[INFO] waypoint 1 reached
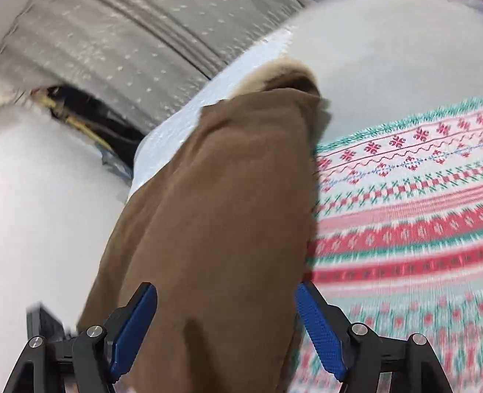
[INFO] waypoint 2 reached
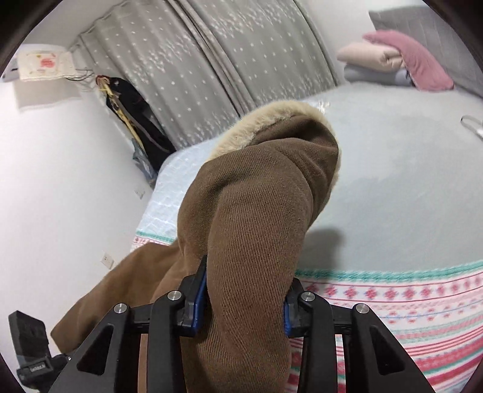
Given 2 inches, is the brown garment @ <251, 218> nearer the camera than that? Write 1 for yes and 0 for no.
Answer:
0
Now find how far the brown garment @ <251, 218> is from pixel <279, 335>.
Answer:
Around 2.1 inches.
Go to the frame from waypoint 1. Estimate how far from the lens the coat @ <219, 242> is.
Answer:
Around 5.8 inches.
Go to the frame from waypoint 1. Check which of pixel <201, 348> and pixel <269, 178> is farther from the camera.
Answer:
Pixel <269, 178>.
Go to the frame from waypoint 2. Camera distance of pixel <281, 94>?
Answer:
Around 67.9 inches.
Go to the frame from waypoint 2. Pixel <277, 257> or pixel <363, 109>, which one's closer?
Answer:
Pixel <277, 257>.
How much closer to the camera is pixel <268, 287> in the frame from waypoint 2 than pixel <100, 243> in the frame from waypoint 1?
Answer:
47.3 inches.
